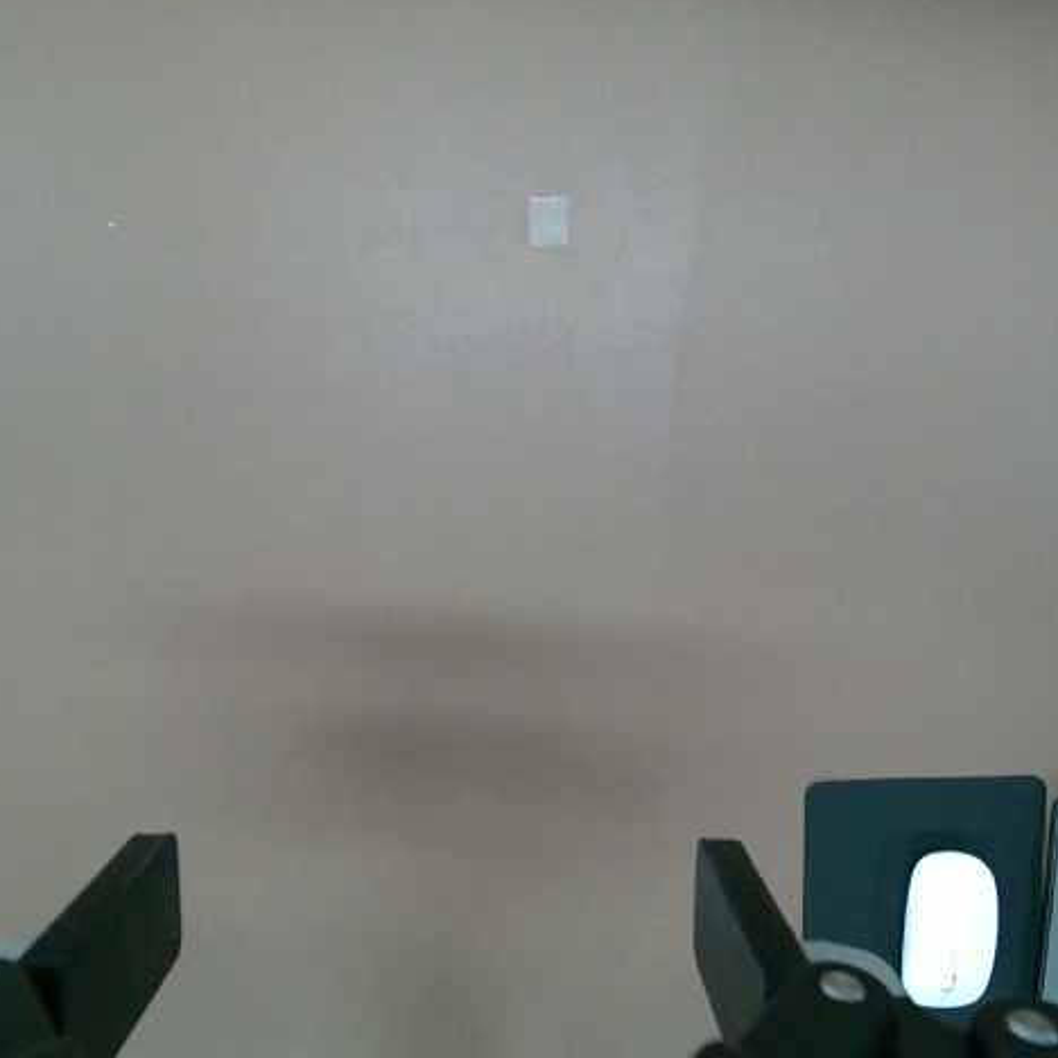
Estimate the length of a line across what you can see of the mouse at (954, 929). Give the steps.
Actual span ≈ 6.3 cm
Endpoints: (904, 926), (998, 933)
Span in pixels = √((998 - 904)² + (933 - 926)²) = 94 px
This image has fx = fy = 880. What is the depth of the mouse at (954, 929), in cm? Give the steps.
Distance from the camera = focal length · actual span / span in pixels = 880 · 6.3 / 94 = 59.0 cm
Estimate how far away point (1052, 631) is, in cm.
57.2
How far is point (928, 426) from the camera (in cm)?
55.9
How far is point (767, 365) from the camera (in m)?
0.56
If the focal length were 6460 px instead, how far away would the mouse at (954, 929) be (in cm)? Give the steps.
Distance from the camera = focal length · actual span / span in pixels = 6460 · 6.3 / 94 = 433.0 cm
